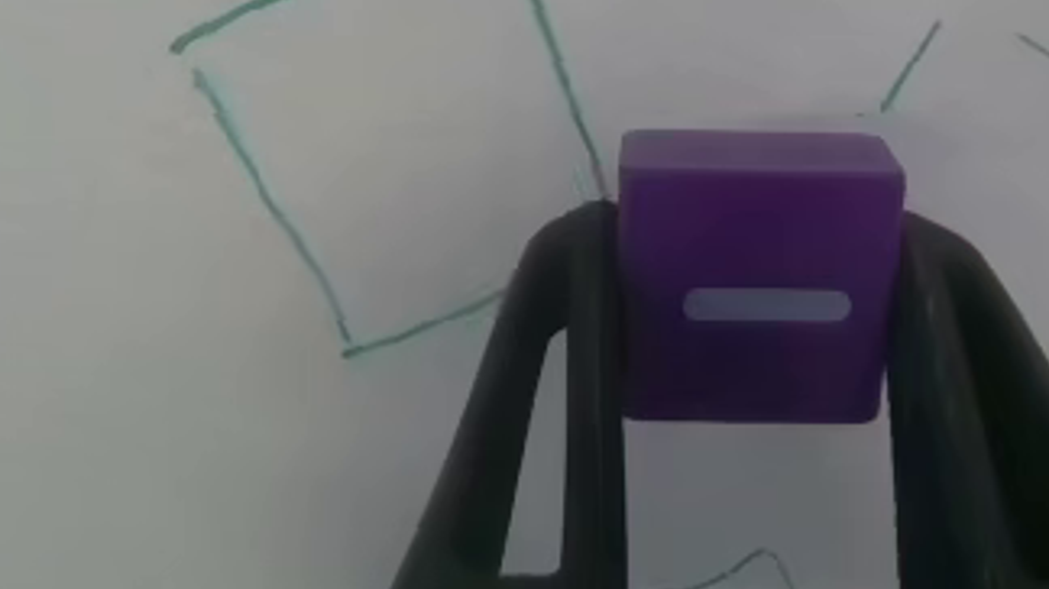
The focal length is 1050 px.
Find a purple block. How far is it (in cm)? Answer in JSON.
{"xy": [755, 211], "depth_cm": 10.7}
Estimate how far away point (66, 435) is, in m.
0.15
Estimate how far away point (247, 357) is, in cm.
15.1
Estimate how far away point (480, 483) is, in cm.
8.7
